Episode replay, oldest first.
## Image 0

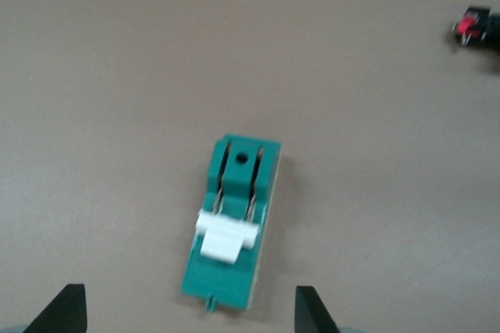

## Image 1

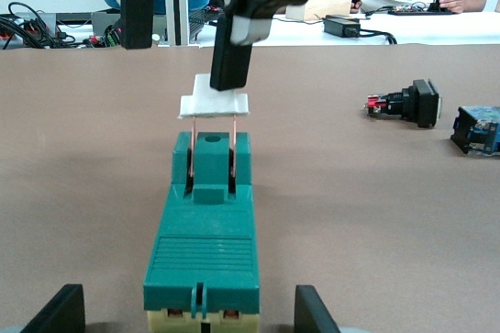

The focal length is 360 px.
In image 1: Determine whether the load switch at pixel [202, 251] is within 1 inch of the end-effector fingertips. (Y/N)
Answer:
N
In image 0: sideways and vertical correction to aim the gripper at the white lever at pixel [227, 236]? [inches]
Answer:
right by 0.7 / up by 0.7
